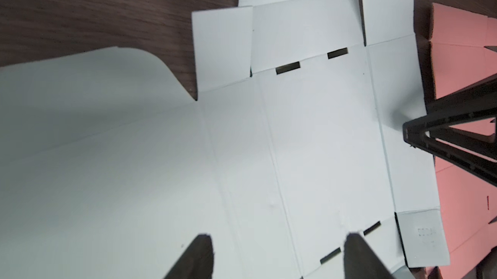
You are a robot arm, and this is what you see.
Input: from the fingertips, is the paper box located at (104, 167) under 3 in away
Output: no
